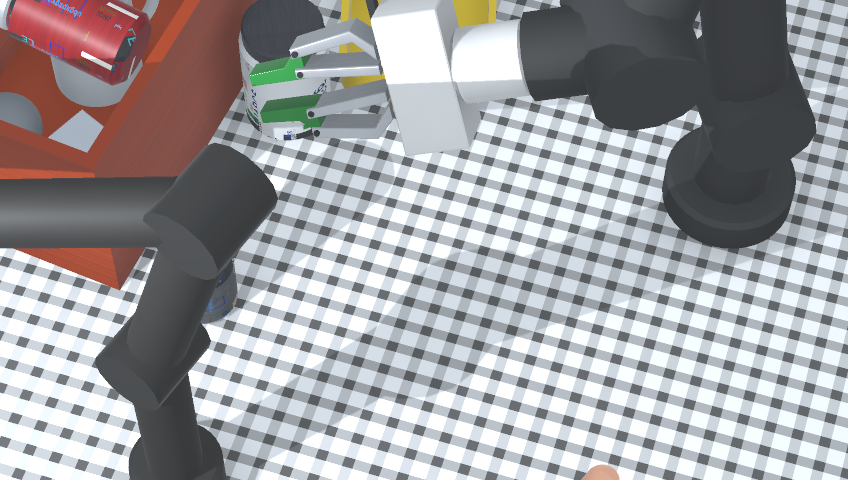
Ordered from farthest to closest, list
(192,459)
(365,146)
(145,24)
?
(365,146) → (145,24) → (192,459)

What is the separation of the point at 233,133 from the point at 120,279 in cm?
16.9

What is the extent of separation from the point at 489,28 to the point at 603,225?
34.2 centimetres

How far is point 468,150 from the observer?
5.810ft

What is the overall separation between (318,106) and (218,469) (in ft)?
0.946

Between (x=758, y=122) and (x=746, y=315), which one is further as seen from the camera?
(x=746, y=315)

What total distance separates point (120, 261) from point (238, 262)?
9.6 cm

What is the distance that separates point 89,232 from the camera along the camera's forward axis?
1.228 m

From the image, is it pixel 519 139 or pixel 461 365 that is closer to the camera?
pixel 461 365

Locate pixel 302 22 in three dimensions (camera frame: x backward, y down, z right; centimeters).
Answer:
(-169.7, -17.1, -9.6)

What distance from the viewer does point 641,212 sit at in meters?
1.739

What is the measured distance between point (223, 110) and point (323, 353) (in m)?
0.241

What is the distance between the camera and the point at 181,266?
123.1 cm

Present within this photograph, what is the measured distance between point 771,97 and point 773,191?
0.477 ft

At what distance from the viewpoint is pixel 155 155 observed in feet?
5.463

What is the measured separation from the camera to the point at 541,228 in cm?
173.1

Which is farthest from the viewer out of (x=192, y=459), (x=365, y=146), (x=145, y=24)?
(x=365, y=146)

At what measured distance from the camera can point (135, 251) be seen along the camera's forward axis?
1.699 meters

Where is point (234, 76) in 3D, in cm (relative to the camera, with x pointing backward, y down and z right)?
(-177.5, -13.5, -15.6)

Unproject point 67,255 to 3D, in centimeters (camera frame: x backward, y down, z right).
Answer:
(-168.6, 1.2, -27.9)

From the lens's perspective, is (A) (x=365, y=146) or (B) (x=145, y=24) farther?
(A) (x=365, y=146)

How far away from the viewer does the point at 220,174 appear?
1207 mm

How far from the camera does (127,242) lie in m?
1.228
